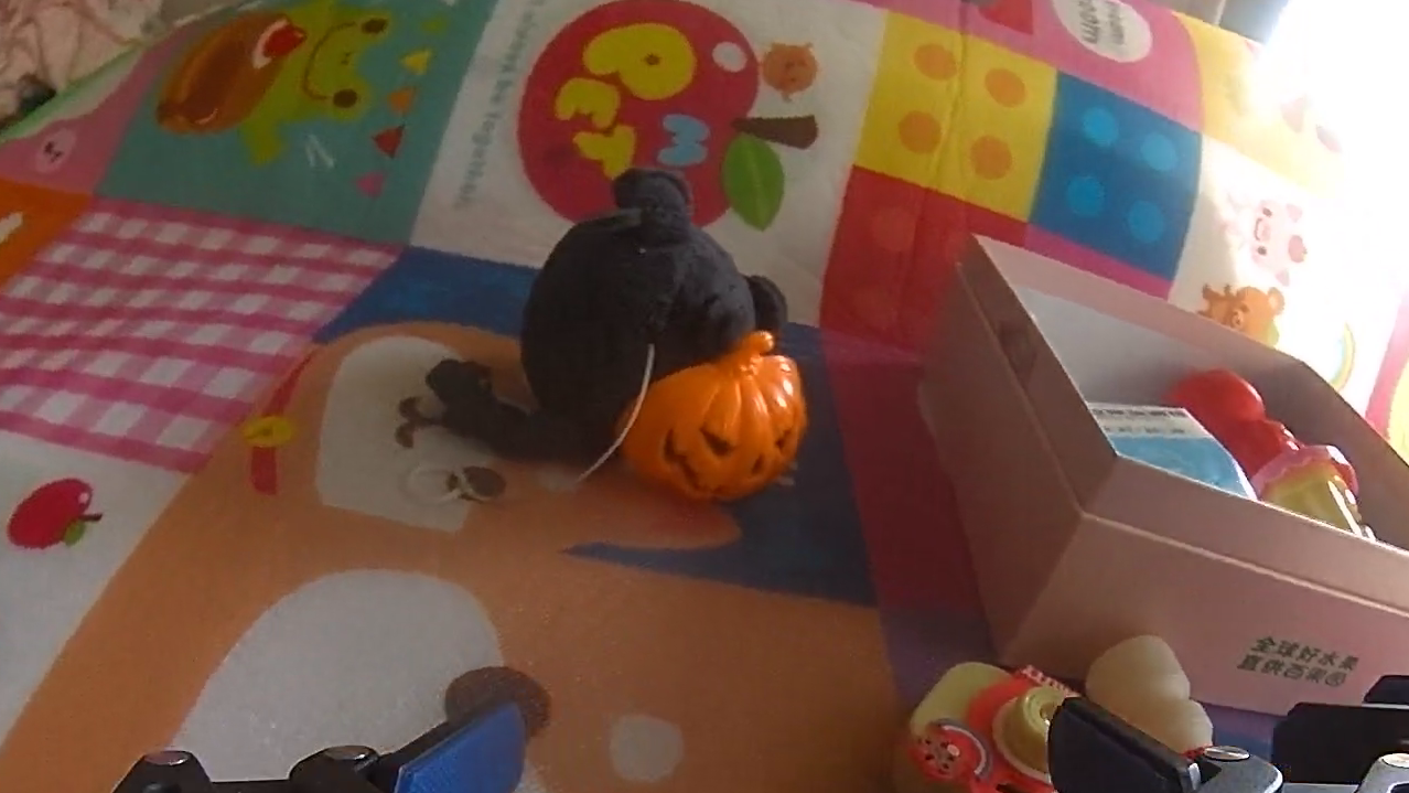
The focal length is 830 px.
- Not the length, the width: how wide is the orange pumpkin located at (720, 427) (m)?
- ~0.055m.
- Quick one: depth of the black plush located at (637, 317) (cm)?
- ~21.6cm.
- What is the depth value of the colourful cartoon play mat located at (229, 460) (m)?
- ~0.197m.
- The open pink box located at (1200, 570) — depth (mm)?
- ~193mm.
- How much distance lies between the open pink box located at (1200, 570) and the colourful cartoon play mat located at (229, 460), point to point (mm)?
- ~267mm.
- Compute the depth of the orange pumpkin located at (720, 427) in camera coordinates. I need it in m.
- ~0.222m.
